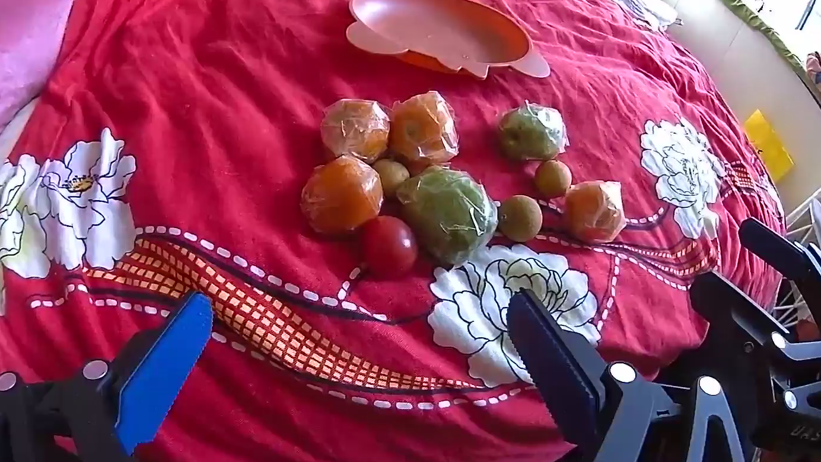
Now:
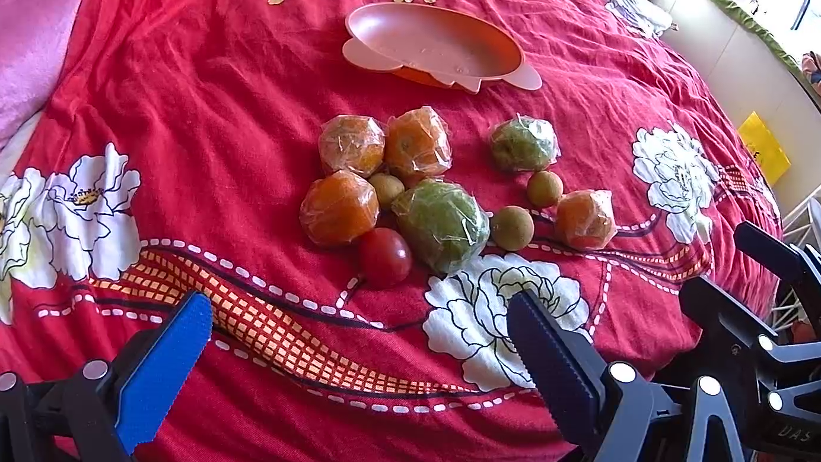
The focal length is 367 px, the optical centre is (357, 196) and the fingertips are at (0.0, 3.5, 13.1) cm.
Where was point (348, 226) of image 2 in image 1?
[351, 214]
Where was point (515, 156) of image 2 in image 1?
[523, 144]
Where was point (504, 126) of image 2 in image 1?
[512, 114]
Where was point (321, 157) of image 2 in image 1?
[323, 142]
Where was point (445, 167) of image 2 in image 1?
[452, 154]
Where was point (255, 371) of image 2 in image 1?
[253, 365]
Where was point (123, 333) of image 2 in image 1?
[117, 324]
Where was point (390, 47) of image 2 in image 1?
[395, 31]
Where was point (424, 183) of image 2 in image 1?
[430, 170]
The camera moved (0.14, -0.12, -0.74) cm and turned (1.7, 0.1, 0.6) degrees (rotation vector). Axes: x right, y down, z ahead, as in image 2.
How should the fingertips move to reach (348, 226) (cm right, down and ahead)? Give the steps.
Same point in image 1: (351, 214)
Lens distortion: small
Without the rotation = (351, 214) rotated by (-1.7, -0.1, -0.6) degrees = (351, 225)
Disparity in x = 351 − 348 = 3 px, too small to triangulate
Depth by eye ≈ 18.2 cm
Right of the camera = (x − centre x) × depth / focal length = (348 − 357) × 18.2 / 367 = -0.4 cm
Down from the camera = (y − centre y) × depth / focal length = (226 − 196) × 18.2 / 367 = 1.5 cm
From the fingertips = (right, down, depth) − fingertips = (-0.4, 1.5, 18.2) − (0.0, 3.5, 13.1) = (-0.4, -2.0, 5.1) cm
Would closing now pinch that exact spot? no
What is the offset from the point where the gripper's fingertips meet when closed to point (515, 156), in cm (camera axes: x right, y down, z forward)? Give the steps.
Same point in image 1: (523, 144)
Lens distortion: small
Without the rotation = (523, 144) rotated by (-1.7, -0.1, -0.6) degrees = (521, 153)
Disparity in x = 521 − 515 = 6 px, too small to triangulate
Depth by eye ≈ 22.1 cm
Right of the camera ≈ 10.3 cm
Down from the camera ≈ -2.6 cm
From the fingertips = (right, down, depth) − fingertips = (10.3, -2.6, 22.1) − (0.0, 3.5, 13.1) = (10.3, -6.1, 9.0) cm
Would closing now pinch that exact spot? no
